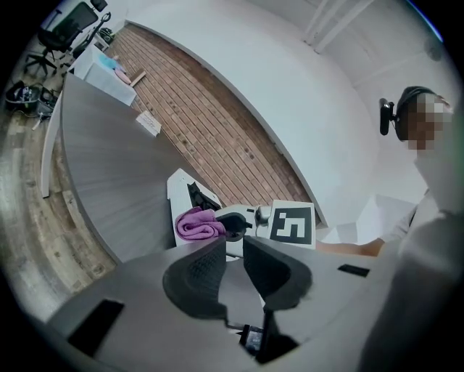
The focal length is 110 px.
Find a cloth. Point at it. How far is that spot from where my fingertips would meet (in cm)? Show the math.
Where the fingertips would meet: at (241, 234), depth ≈ 11.0 cm
Cloth: at (198, 223), depth ≈ 17.1 cm
Ahead = object depth - fingertip depth = 17.1 - 11.0 = 6.1 cm
Right of the fingertips ≈ -6.7 cm
Down from the fingertips ≈ 1.2 cm
Straight-line distance = sqrt(ahead^2 + right^2 + down^2) = sqrt(6.1^2 + (-6.7)^2 + 1.2^2) = 9.1 cm
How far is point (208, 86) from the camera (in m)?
0.79
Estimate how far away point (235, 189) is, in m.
0.94
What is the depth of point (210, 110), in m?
0.83
